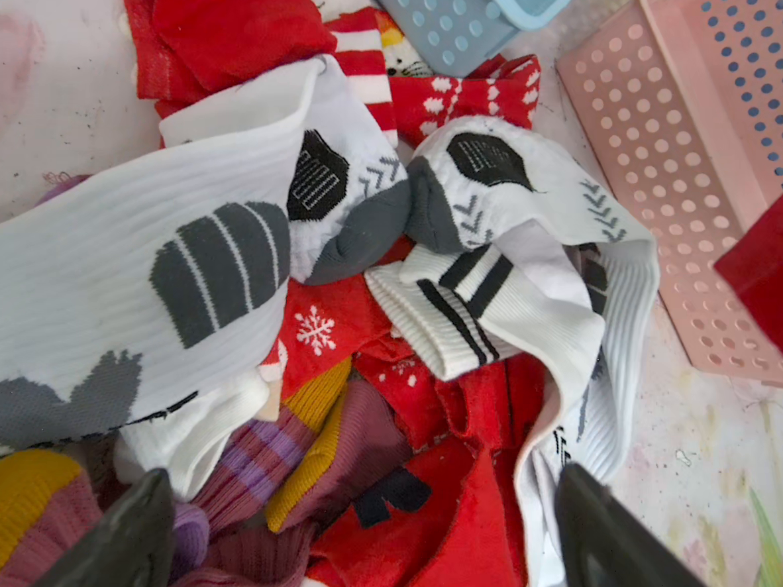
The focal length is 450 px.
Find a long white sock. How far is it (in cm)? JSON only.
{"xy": [58, 328], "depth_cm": 16.2}
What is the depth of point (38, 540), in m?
0.135
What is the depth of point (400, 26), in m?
0.297
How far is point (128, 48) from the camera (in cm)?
24.1
